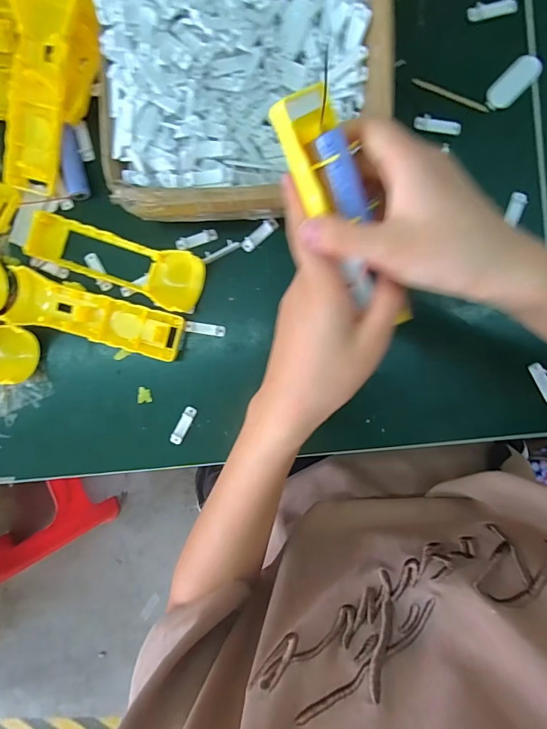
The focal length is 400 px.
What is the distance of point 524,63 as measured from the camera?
0.332m

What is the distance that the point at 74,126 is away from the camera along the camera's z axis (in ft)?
1.206

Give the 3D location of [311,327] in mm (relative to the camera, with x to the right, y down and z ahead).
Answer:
(23, -22, 238)

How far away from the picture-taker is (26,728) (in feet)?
4.061

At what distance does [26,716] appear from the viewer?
1228mm

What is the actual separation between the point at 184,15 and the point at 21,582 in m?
1.507

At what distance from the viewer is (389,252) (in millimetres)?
207

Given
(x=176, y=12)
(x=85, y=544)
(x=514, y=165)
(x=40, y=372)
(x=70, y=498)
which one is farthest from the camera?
(x=85, y=544)

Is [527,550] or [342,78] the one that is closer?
[527,550]

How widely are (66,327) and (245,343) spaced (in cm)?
16.4

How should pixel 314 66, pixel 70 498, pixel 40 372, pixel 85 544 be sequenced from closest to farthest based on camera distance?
pixel 314 66
pixel 40 372
pixel 70 498
pixel 85 544

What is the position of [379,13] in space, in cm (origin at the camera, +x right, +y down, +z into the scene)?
(7.6, -25.2, 28.4)

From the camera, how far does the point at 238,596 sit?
12.34 inches

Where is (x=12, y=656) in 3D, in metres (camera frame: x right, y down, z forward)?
(-0.809, 0.906, 1.228)

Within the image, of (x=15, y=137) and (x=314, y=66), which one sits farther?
(x=15, y=137)

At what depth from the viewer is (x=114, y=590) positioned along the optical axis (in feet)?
3.926

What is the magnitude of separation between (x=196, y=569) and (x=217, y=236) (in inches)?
11.35

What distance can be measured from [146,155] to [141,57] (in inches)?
2.57

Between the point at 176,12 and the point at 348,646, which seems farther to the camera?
the point at 176,12

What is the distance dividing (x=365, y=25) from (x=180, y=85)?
0.476 ft

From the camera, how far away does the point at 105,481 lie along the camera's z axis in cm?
113.0

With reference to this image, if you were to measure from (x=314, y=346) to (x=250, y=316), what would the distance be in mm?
138

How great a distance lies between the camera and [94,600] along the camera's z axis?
119.9cm
